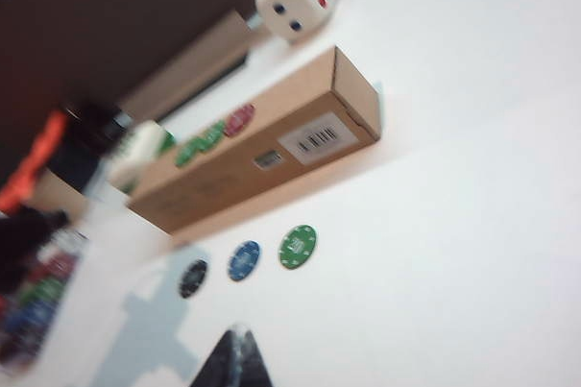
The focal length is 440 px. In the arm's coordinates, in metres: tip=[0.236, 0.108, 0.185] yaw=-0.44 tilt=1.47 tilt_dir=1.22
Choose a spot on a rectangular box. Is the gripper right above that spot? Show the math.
Rectangular box: at (317, 115)
Going straight down, the gripper lands: below the image
Error right in the image ≈ -0.045 m
Error up in the image ≈ 0.252 m
Image right, in the arm's axes = (cos(yaw), sin(yaw)) = (cos(-0.44), sin(-0.44)) = (0.905, -0.426)
Image up, in the arm's axes = (-sin(yaw), cos(yaw)) = (0.426, 0.905)
Move = error right × image right + error up × image up = -0.045 × (0.905, -0.426) + 0.252 × (0.426, 0.905) = (0.067, 0.247) m
Goal = tip + move = (0.236, 0.108) + (0.067, 0.247) = (0.303, 0.355) m
Length of the move = √(0.067² + 0.247²) = 0.256 m
Lined up (within 0.02 m)? 0.256 ≥ 0.02, so no
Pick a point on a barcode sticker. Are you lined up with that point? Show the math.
Barcode sticker: at (324, 136)
Going straight down, the gripper lands: below the image
Error right in the image ≈ -0.054 m
Error up in the image ≈ 0.254 m
Image right, in the arm's axes = (cos(yaw), sin(yaw)) = (cos(-0.44), sin(-0.44)) = (0.905, -0.426)
Image up, in the arm's axes = (-sin(yaw), cos(yaw)) = (0.426, 0.905)
Move = error right × image right + error up × image up = -0.054 × (0.905, -0.426) + 0.254 × (0.426, 0.905) = (0.059, 0.253) m
Goal = tip + move = (0.236, 0.108) + (0.059, 0.253) = (0.295, 0.361) m
Length of the move = √(0.059² + 0.253²) = 0.260 m
Lined up (within 0.02 m)? 0.260 ≥ 0.02, so no
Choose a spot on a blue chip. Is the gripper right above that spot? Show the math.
Blue chip: at (245, 258)
Going straight down, the gripper lands: below the image
Error right in the image ≈ -0.172 m
Error up in the image ≈ 0.200 m
Image right, in the arm's axes = (cos(yaw), sin(yaw)) = (cos(-0.44), sin(-0.44)) = (0.905, -0.426)
Image up, in the arm's axes = (-sin(yaw), cos(yaw)) = (0.426, 0.905)
Move = error right × image right + error up × image up = -0.172 × (0.905, -0.426) + 0.200 × (0.426, 0.905) = (-0.070, 0.254) m
Goal = tip + move = (0.236, 0.108) + (-0.070, 0.254) = (0.166, 0.362) m
Length of the move = √((-0.070)² + 0.254²) = 0.263 m
Lined up (within 0.02 m)? 0.263 ≥ 0.02, so no
